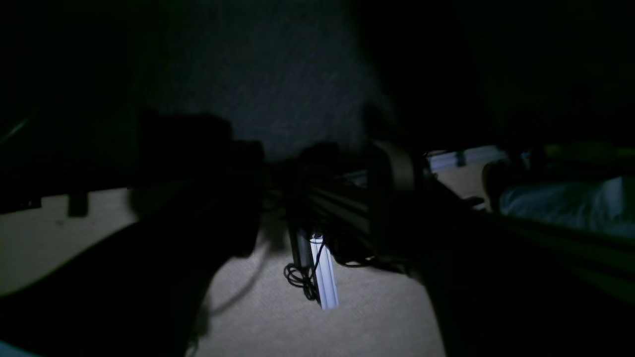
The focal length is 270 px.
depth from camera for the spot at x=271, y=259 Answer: approximately 876 millimetres
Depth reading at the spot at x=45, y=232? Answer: approximately 761 millimetres
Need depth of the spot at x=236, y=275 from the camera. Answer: approximately 859 millimetres
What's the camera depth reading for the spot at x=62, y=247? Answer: approximately 770 millimetres
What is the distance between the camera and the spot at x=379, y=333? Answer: approximately 953 millimetres
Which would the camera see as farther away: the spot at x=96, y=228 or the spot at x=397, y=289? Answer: the spot at x=397, y=289
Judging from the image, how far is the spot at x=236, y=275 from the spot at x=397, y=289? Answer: approximately 556 millimetres
